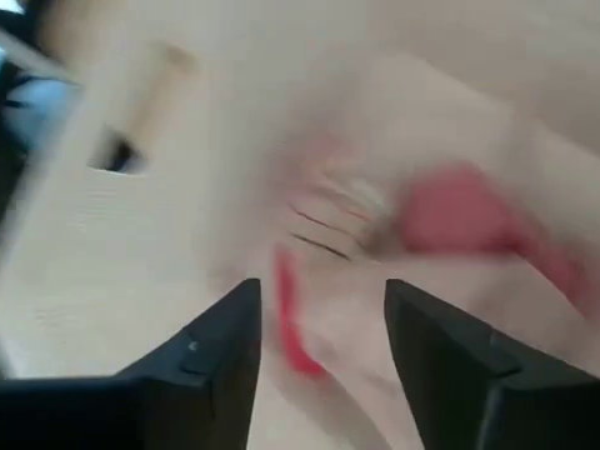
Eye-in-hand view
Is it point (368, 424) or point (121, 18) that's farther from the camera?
point (121, 18)
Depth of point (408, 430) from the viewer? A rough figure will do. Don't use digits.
thirty-one centimetres
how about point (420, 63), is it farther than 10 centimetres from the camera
yes
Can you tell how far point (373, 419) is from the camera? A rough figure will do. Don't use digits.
thirty-two centimetres
